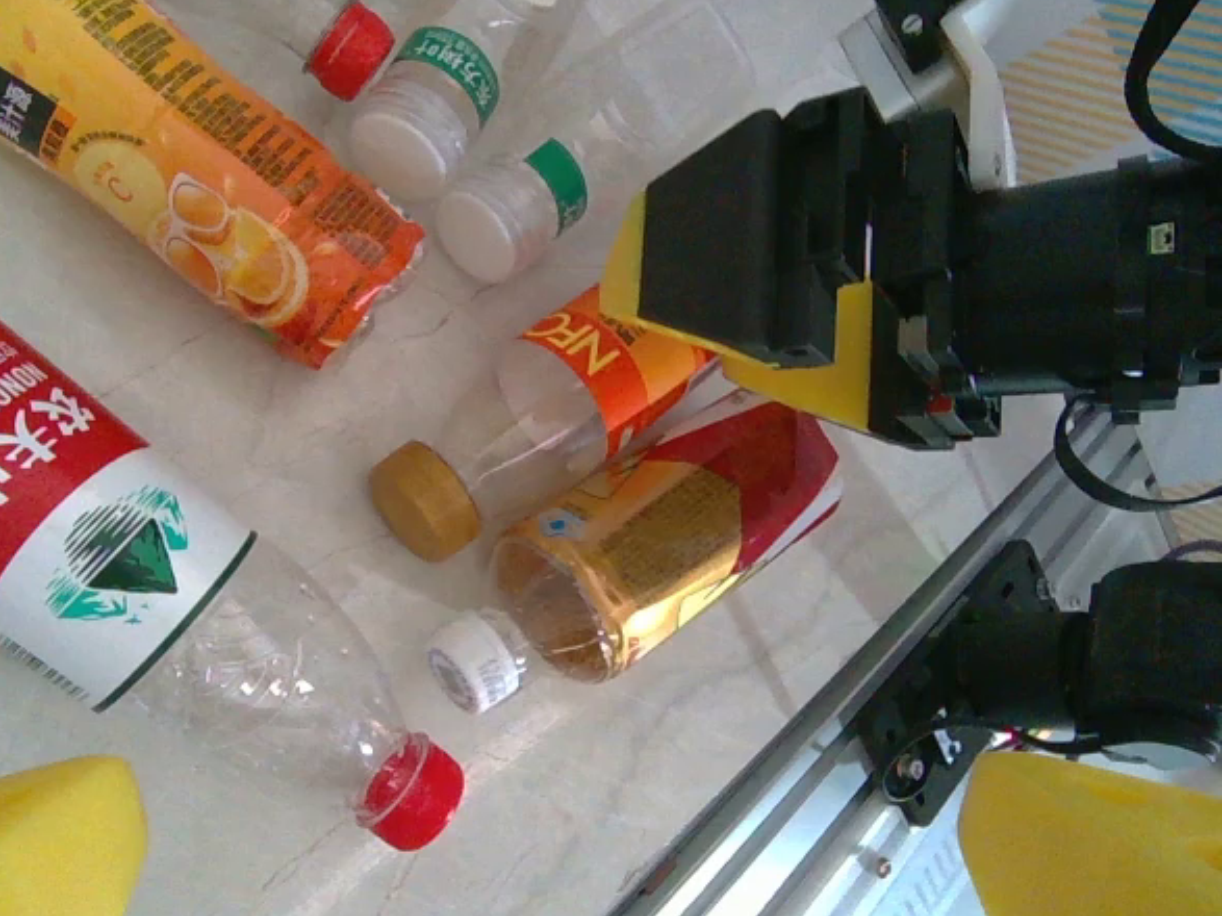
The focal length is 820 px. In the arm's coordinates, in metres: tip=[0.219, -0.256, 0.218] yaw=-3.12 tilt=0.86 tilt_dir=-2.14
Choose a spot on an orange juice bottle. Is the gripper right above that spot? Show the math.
Orange juice bottle: at (182, 175)
Spot straight below the gripper: (239, 735)
Offset right in the picture ≈ -0.030 m
Offset up in the picture ≈ 0.152 m
Picture right, in the arm's axes = (cos(yaw), sin(yaw)) = (cos(-3.12), sin(-3.12)) = (-1.000, -0.022)
Picture up, in the arm's axes = (-sin(yaw), cos(yaw)) = (0.022, -1.000)
Move = offset right × picture right + offset up × picture up = -0.030 × (-1.000, -0.022) + 0.152 × (0.022, -1.000) = (0.033, -0.151) m
New position = tip + move = (0.219, -0.256) + (0.033, -0.151) = (0.252, -0.407) m
Distance to move = √(0.033² + (-0.151)²) = 0.155 m
Lined up (within 0.02 m)? 0.155 ≥ 0.02, so no
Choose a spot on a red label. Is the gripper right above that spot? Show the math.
Red label: at (660, 540)
Spot straight below the gripper: (239, 735)
Offset right in the picture ≈ 0.131 m
Offset up in the picture ≈ 0.061 m
Picture right, in the arm's axes = (cos(yaw), sin(yaw)) = (cos(-3.12), sin(-3.12)) = (-1.000, -0.022)
Picture up, in the arm's axes = (-sin(yaw), cos(yaw)) = (0.022, -1.000)
Move = offset right × picture right + offset up × picture up = 0.131 × (-1.000, -0.022) + 0.061 × (0.022, -1.000) = (-0.130, -0.064) m
New position = tip + move = (0.219, -0.256) + (-0.130, -0.064) = (0.089, -0.320) m
Distance to move = √((-0.130)² + (-0.064)²) = 0.145 m
Lined up (within 0.02 m)? 0.145 ≥ 0.02, so no
